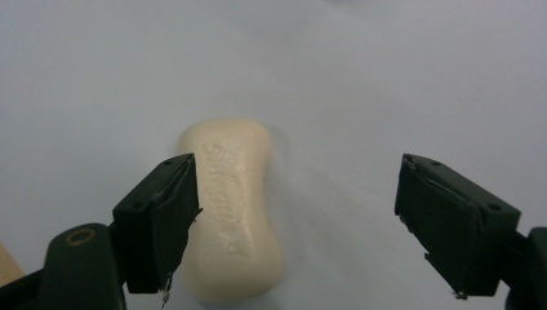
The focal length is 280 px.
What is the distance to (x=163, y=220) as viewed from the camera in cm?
7.0

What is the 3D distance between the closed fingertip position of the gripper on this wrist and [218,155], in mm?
47

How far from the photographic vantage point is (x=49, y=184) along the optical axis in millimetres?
164

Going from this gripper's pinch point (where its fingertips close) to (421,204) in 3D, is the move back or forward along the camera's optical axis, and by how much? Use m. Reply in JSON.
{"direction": "back", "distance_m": 0.029}

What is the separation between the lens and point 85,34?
19.0cm

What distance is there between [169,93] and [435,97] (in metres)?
0.177

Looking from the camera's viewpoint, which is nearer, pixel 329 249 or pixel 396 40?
pixel 329 249

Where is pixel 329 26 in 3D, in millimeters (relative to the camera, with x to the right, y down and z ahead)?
(40, -91, 199)

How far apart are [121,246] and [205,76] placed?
0.463 feet

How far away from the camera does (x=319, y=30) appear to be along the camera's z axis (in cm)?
19.8

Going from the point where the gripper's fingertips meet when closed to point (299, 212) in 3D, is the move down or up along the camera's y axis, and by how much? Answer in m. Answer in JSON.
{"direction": "down", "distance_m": 0.028}

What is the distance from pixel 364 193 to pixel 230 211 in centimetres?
8.4

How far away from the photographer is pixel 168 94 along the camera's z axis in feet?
0.595

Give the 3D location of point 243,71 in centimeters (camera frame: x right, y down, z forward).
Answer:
(-2.0, -5.5, 18.8)

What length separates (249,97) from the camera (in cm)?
18.3

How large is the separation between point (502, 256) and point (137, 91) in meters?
0.194

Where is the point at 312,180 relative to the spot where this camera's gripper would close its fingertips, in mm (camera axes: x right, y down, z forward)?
(15, 9, 59)

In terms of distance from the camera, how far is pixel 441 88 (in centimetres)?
19.0

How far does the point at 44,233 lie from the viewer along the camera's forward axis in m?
0.158

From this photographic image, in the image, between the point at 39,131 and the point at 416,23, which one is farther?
the point at 416,23

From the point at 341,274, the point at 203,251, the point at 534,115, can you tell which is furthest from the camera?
the point at 534,115

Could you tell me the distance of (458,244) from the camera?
6.9 centimetres

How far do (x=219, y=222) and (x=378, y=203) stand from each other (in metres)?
0.096

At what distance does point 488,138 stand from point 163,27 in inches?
9.09

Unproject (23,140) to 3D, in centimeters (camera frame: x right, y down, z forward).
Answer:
(-15.1, -0.9, 16.9)

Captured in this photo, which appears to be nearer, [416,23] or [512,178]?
[512,178]

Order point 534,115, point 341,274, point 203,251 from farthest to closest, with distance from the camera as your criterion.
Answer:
point 534,115 → point 341,274 → point 203,251
